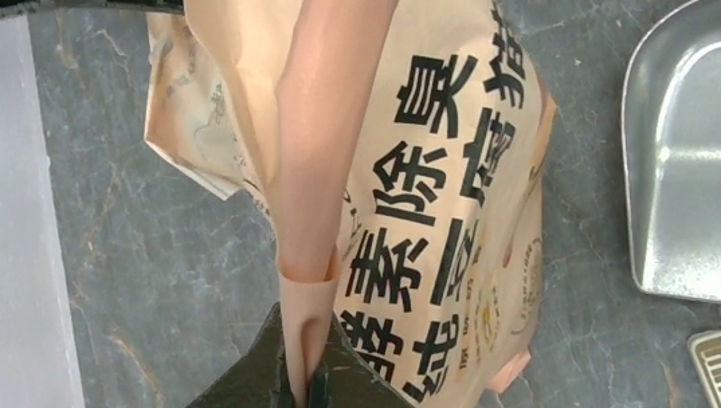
Of the point at (555,278) and the point at (185,286), the camera is closer to the point at (555,278).
Between the point at (712,234) and the point at (3,238), the greater distance from the camera belongs to the point at (3,238).
In this image, the depth of the point at (402,404) is roughly 3.3 inches.
From the lens, the point at (713,148) is about 11.8 inches away.
